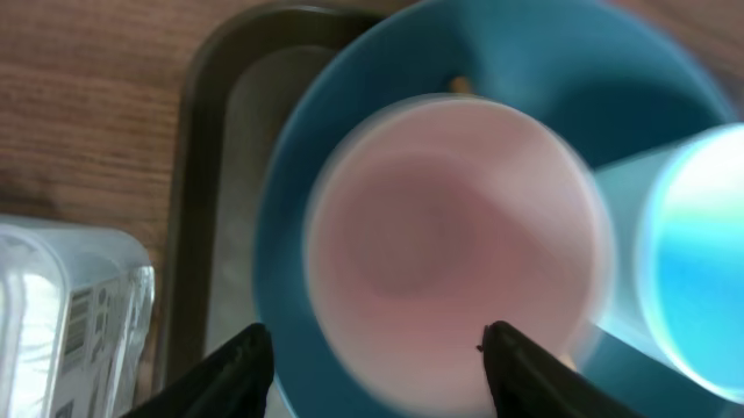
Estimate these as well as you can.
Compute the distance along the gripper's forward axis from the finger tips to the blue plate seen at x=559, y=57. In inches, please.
roughly 4.0 inches
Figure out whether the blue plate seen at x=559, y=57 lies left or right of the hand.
right
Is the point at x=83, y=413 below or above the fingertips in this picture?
below
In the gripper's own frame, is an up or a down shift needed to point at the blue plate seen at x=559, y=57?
up
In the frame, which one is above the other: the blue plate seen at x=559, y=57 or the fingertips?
the blue plate seen at x=559, y=57
